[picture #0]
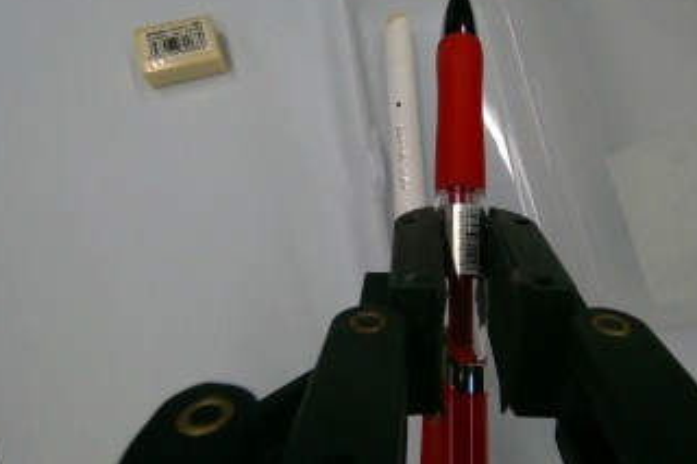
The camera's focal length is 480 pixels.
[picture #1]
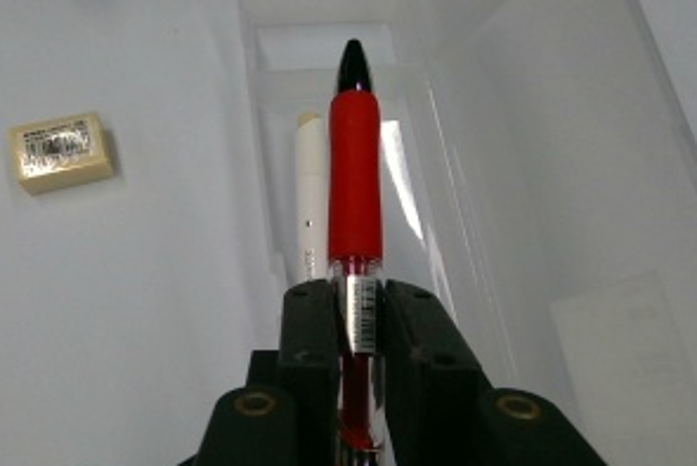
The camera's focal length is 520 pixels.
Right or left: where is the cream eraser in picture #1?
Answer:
left
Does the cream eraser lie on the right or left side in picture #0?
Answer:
left
